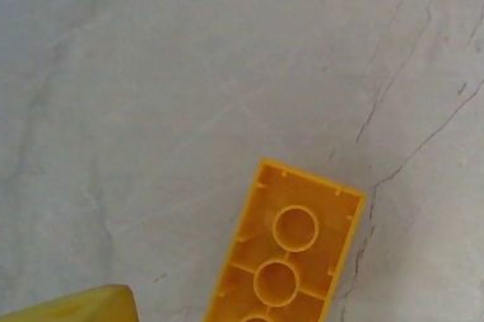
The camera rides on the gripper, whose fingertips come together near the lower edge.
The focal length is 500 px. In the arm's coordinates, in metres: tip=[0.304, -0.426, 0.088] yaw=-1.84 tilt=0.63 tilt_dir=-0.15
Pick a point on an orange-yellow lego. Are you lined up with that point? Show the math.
Orange-yellow lego: pixel (278, 284)
Going straight down, the gripper lands at: (325, 279)
Gap right in the image ≈ -0.013 m
Gap up in the image ≈ -0.002 m
Image right, in the arm's axes = (cos(yaw), sin(yaw)) = (cos(-1.84), sin(-1.84)) = (-0.266, -0.964)
Image up, in the arm's axes = (-sin(yaw), cos(yaw)) = (0.964, -0.266)
Move = gap right × image right + gap up × image up = -0.013 × (-0.266, -0.964) + (-0.002) × (0.964, -0.266) = (0.002, 0.013) m
New position = tip + move = (0.304, -0.426) + (0.002, 0.013) = (0.306, -0.413) m
Length of the move = √(0.002² + 0.013²) = 0.013 m
Lined up (within 0.02 m)? 0.013 < 0.02, so yes
